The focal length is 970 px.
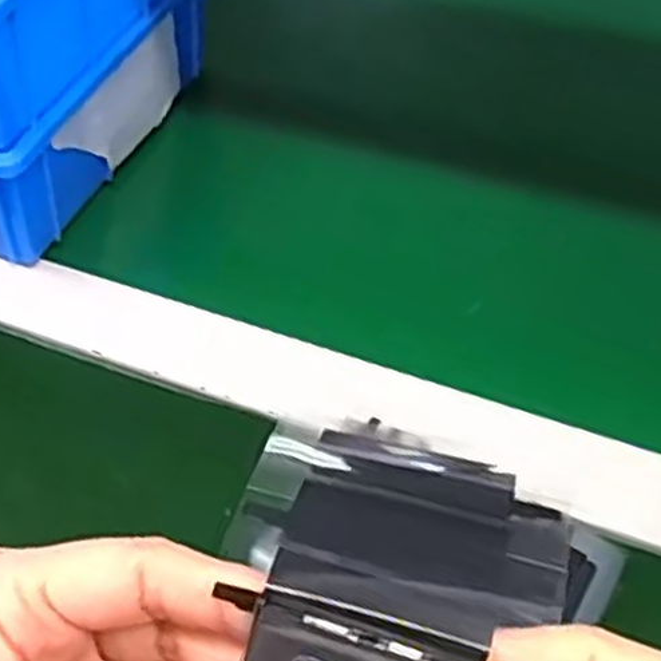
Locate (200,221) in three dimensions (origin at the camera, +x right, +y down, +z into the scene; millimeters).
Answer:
(-75, -60, 534)

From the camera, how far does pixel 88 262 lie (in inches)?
18.70

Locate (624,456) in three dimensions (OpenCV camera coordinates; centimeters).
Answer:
(12.0, 5.4, 43.0)

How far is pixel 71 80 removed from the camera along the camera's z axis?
40.8 cm

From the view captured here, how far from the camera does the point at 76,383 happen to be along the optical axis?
1.281 feet

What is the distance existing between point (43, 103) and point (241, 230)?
0.576 feet

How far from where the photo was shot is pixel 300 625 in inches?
7.54

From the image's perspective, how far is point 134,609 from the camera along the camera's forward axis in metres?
0.20

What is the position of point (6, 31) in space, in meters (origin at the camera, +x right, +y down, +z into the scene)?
(-0.123, -0.113, 0.354)

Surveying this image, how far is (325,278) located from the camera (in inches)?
21.92

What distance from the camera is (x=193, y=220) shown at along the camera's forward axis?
1.743ft

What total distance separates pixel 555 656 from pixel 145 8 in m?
0.36

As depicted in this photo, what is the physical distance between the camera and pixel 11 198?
1.310 feet

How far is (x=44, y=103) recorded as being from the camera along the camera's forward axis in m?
0.39
